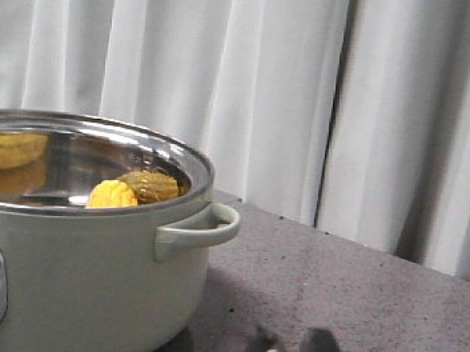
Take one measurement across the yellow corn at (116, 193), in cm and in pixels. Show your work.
Real span: about 3.8 cm
Endpoints: (90, 195), (134, 192)
Span in the image = sqrt((134 - 90)^2 + (195 - 192)^2) = 44 px
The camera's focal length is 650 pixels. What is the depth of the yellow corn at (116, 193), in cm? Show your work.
Distance = focal length * real span / span in the image = 650 * 3.8 / 44 = 56.1 cm
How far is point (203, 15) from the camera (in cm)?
87.7
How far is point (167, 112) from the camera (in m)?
0.931
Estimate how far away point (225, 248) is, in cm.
71.6
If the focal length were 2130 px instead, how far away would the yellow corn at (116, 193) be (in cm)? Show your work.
Distance = focal length * real span / span in the image = 2130 * 3.8 / 44 = 184.0 cm
